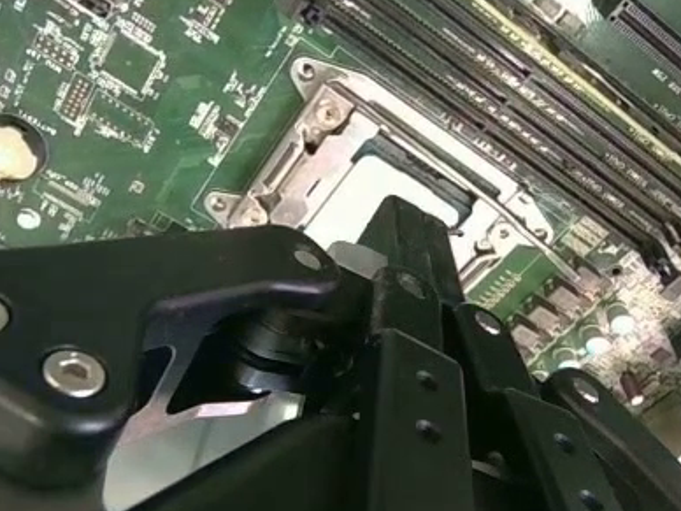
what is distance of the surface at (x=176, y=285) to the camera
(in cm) around 9.2 cm
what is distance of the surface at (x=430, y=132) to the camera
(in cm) around 21.9 cm
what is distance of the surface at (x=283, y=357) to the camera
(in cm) around 11.0 cm
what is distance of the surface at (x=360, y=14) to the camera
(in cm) around 20.2 cm
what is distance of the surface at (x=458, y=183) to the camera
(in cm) around 22.4 cm
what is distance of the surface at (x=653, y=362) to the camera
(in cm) around 26.3 cm
